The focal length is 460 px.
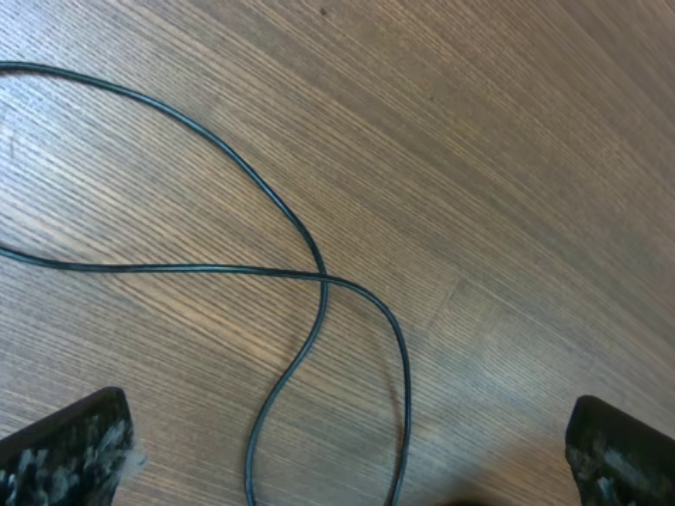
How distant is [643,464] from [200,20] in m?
0.235

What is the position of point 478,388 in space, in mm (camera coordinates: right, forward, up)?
(87, 276, -83)

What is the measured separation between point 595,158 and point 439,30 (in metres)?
0.137

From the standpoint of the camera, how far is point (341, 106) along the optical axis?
241 mm

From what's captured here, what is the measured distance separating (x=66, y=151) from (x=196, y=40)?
78 millimetres

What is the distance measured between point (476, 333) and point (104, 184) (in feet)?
0.704

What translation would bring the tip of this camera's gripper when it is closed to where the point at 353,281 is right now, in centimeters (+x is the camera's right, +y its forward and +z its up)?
(0.6, 15.2, 1.8)

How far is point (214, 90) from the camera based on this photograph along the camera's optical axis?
221mm

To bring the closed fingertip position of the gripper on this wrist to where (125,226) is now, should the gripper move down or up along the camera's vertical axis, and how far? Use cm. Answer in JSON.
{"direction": "up", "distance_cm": 4.6}

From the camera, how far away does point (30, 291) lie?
7.87 inches

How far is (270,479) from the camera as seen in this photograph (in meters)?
0.237

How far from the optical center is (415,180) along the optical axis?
0.256m

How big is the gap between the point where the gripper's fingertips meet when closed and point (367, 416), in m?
0.168

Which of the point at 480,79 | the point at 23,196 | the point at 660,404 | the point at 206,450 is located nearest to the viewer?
the point at 23,196

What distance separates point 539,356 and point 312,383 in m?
0.151

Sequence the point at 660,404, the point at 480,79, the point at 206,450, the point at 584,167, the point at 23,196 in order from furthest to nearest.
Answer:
the point at 660,404, the point at 584,167, the point at 480,79, the point at 206,450, the point at 23,196

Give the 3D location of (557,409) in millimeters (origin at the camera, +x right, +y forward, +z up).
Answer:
(147, 296, -104)

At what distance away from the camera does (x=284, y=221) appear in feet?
0.767

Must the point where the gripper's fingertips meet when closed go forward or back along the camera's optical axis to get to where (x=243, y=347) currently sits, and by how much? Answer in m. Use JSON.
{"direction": "forward", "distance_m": 0.135}

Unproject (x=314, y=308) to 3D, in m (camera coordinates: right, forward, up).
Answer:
(-0.012, 0.241, -0.029)

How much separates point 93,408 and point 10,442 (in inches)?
0.58

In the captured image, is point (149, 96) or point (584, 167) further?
point (584, 167)

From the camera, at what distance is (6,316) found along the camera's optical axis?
19.8cm

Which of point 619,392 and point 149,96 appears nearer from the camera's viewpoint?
point 149,96

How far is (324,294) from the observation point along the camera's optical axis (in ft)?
0.791

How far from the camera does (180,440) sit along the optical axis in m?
0.222

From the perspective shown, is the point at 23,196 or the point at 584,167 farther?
the point at 584,167
